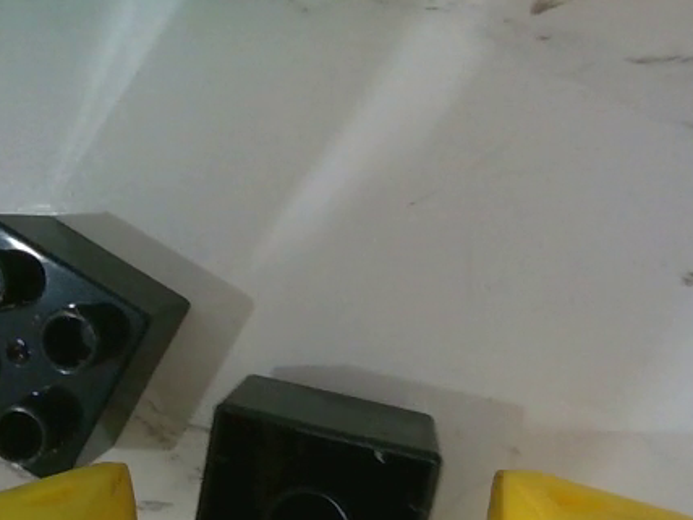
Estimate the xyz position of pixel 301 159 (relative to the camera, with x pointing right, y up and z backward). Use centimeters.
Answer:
(-0.8, 1.7, -10.8)

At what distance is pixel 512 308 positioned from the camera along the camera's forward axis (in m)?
0.106

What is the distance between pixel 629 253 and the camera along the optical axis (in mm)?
105

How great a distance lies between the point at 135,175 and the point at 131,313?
3.0cm

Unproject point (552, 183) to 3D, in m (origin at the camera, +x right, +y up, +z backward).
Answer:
(0.033, 0.012, -0.105)

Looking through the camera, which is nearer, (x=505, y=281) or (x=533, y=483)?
(x=533, y=483)

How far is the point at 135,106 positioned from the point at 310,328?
0.162 ft

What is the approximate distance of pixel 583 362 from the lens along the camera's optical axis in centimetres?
10.6

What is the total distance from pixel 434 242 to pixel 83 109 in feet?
0.216

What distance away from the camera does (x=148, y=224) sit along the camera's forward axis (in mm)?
110

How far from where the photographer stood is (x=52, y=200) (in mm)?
111

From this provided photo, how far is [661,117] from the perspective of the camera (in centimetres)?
10.3

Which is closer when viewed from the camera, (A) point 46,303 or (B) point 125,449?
(A) point 46,303

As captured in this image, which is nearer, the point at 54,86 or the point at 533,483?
the point at 533,483

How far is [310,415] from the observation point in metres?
0.093

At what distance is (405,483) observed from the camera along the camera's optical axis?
0.291 feet

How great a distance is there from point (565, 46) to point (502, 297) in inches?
1.64

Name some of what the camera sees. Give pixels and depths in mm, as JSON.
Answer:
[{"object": "worktop", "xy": [520, 185], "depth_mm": 105}, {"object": "four-stud black brick", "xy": [42, 340], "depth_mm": 89}, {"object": "smooth-topped black brick", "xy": [310, 511], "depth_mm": 91}]
